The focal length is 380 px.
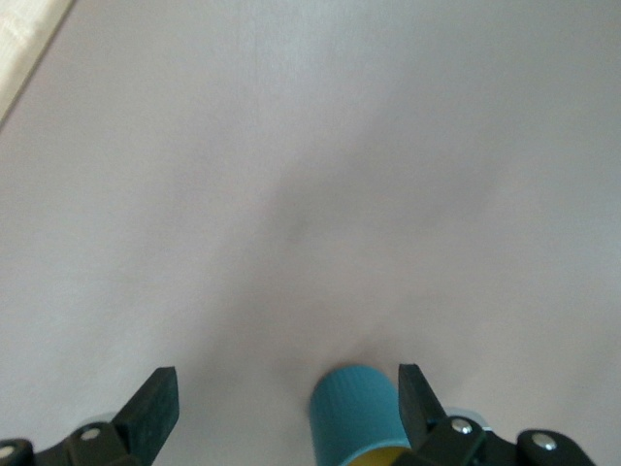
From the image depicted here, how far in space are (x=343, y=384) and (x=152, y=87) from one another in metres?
0.260

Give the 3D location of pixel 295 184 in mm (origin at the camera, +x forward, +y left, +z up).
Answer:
(288, 13, 38)

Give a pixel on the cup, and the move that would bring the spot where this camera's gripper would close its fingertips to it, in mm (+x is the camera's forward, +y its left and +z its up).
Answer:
(354, 416), offset (72, -37, -55)

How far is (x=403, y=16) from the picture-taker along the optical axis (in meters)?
0.279

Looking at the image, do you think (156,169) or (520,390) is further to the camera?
(520,390)

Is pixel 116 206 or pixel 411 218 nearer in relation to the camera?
pixel 116 206

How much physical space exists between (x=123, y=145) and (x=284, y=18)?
0.149m

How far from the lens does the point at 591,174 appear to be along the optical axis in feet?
1.026

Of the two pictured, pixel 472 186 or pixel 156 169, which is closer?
pixel 156 169

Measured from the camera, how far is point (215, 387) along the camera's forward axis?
0.302m

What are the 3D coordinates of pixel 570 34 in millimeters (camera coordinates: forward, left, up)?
(294, -204, 158)

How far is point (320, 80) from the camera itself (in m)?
0.280

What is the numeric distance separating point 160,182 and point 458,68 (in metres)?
0.243

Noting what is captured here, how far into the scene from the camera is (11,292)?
0.906 feet

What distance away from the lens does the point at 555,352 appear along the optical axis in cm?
33.2

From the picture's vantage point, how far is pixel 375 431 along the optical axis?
21.4 centimetres

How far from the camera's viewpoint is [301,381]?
30.8cm

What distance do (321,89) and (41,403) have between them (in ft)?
1.063
